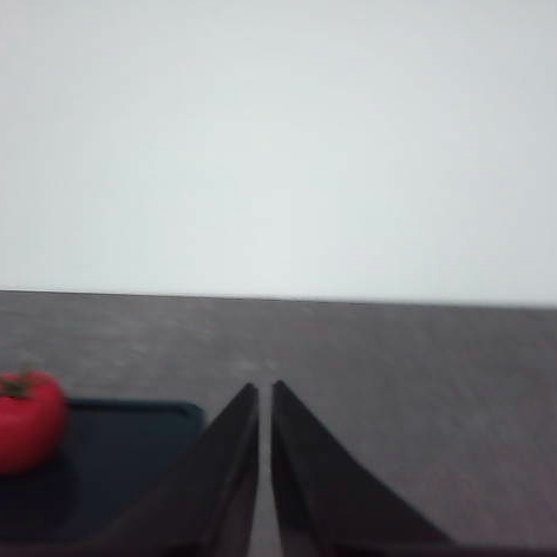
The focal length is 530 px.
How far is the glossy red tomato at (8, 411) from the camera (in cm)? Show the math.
True size ≈ 7.4 cm
Edges: (3, 374), (16, 472)
Size in the image = √((16 − 3)² + (472 − 374)²) = 99 px
Distance = focal length × true size / size in the image = 530 × 7.4 / 99 = 39.6 cm
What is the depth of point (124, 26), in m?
0.653
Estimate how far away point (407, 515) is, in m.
0.072
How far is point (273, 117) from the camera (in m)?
0.675
